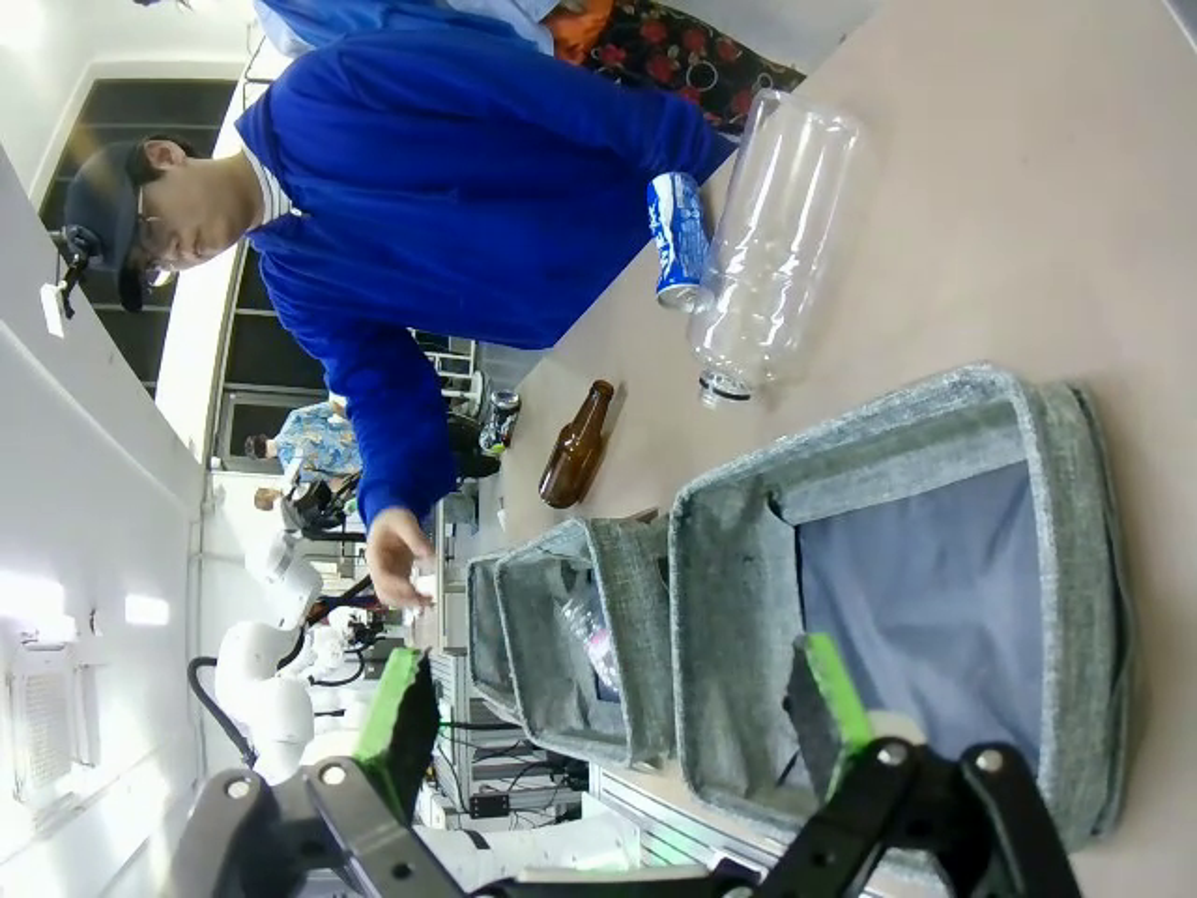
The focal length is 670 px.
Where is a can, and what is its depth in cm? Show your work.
Position in the image: (676, 204)
Endpoints: (657, 243), (706, 238)
Size in the image = sqrt((706 - 657)**2 + (243 - 238)**2) = 49 px
Actual size ~ 4.5 cm
Depth = focal length * actual size / size in the image = 670 * 4.5 / 49 = 61.5 cm
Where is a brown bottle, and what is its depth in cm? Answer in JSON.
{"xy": [571, 466], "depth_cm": 82.3}
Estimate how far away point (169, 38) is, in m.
3.37
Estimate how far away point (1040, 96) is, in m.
0.27
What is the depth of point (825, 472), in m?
0.42
